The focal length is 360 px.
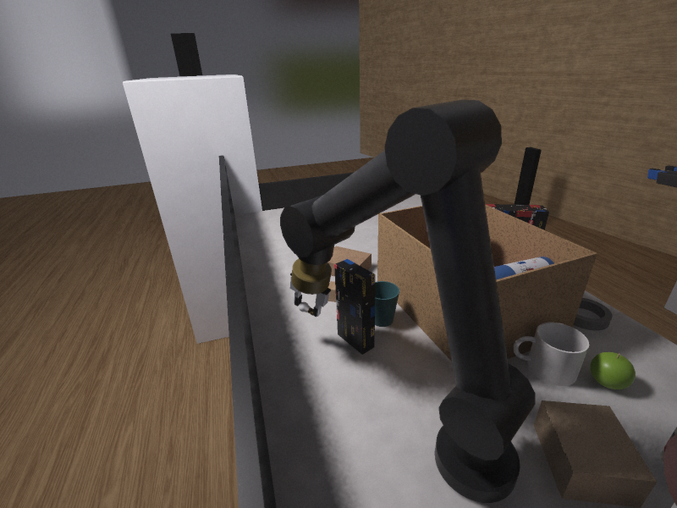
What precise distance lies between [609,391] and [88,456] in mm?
1664

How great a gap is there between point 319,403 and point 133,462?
3.432 ft

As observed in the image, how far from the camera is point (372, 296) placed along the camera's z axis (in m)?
0.761

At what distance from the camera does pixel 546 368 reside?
0.715 metres

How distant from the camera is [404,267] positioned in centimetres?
90.0

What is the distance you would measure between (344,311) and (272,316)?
0.779ft

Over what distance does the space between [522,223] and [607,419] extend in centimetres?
47.0

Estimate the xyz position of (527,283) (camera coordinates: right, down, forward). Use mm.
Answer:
(367, 57, 696)

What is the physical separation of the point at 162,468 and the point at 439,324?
3.800 ft

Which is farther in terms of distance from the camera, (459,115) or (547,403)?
(547,403)

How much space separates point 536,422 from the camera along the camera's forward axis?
631 millimetres

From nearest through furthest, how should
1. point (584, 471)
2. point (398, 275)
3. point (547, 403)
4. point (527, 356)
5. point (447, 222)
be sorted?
1. point (447, 222)
2. point (584, 471)
3. point (547, 403)
4. point (527, 356)
5. point (398, 275)

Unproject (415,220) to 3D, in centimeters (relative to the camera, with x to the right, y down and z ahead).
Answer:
(22.0, -9.6, 103.0)

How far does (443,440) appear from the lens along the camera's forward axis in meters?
0.585

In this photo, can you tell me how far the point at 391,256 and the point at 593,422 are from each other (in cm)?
53.7

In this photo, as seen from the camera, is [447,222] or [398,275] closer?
[447,222]

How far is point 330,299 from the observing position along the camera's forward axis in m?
0.998

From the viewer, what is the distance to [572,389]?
2.326 feet

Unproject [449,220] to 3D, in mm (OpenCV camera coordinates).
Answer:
(130, -39, 420)

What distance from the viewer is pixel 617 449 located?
53.1 cm

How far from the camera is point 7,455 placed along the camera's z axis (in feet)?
4.427

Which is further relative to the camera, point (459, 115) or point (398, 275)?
point (398, 275)

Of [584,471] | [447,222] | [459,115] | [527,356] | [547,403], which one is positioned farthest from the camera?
[527,356]
